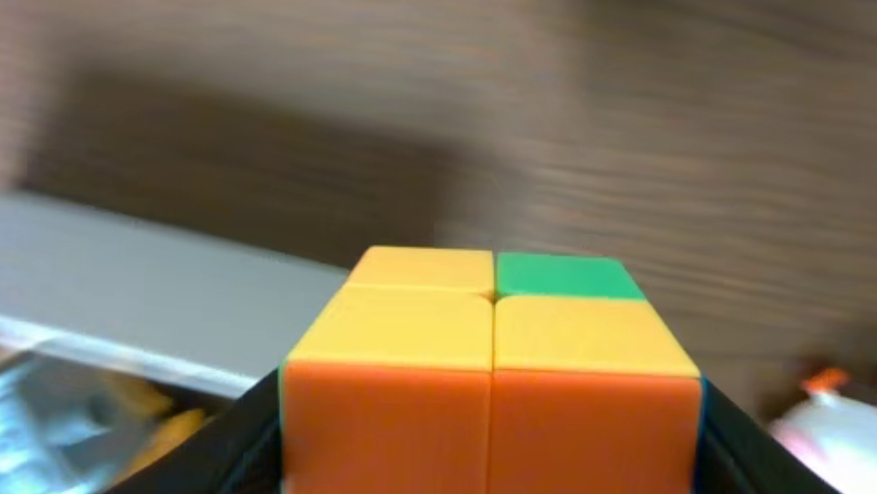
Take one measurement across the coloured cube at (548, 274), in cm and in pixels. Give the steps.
Physical size ~ 2.4 cm
Endpoints: (496, 274), (630, 276)
Size in the image = sqrt((630 - 496)**2 + (276 - 274)**2) = 134 px
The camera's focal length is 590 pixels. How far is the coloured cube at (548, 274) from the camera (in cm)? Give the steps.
Distance from the camera = focal length * physical size / size in the image = 590 * 2.4 / 134 = 10.6 cm
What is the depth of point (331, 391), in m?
0.07
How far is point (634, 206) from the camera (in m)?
0.25
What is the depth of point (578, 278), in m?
0.10
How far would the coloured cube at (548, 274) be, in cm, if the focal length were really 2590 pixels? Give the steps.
Distance from the camera = focal length * physical size / size in the image = 2590 * 2.4 / 134 = 46.4 cm
